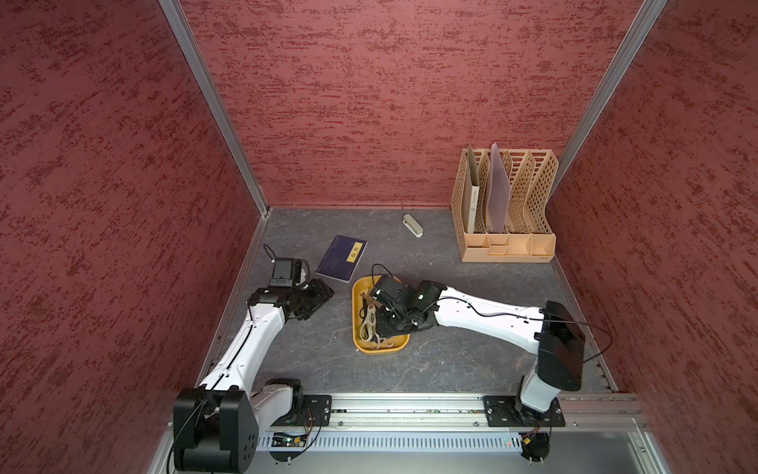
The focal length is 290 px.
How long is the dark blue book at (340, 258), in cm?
18.5
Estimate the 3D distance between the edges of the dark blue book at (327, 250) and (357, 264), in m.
0.132
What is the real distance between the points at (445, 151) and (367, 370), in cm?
78.7
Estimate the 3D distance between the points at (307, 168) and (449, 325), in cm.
83.9
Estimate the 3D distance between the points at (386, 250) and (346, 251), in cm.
15.2
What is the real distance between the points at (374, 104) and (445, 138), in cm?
27.8
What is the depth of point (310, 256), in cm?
107.0
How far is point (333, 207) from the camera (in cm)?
125.1
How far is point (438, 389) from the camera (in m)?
0.794
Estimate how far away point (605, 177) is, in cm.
89.5
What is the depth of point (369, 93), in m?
0.887
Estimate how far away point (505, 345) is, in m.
0.872
